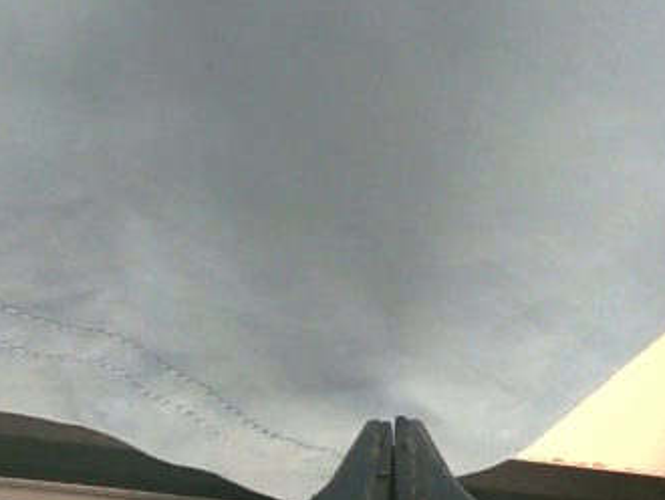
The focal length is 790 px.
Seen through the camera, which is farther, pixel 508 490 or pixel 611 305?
pixel 508 490

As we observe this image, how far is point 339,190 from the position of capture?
0.142 m

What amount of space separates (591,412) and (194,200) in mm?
97

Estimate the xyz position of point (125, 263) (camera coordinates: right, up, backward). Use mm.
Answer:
(-37, -3, -145)

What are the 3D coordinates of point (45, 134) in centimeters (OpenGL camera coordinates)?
(-4.6, 1.8, -13.4)

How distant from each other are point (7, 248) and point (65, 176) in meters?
0.018

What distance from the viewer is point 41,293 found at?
147 mm

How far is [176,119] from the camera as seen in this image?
134 mm

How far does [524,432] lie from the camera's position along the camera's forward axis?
16.9 cm

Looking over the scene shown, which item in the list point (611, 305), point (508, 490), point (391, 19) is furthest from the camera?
point (508, 490)

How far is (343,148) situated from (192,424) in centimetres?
6.5

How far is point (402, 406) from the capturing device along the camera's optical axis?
164mm

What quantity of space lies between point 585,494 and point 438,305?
68mm

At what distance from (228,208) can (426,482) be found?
0.203ft

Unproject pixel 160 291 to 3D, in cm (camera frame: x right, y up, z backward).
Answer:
(-3.1, -0.8, -14.8)

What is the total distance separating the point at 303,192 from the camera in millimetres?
141

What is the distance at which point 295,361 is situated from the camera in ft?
0.515

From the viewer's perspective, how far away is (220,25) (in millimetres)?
129

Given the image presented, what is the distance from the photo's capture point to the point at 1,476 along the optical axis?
16.5 cm

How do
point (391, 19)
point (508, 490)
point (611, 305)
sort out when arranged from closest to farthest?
point (391, 19) < point (611, 305) < point (508, 490)

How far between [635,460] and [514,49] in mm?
102

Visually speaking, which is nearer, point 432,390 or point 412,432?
point 412,432
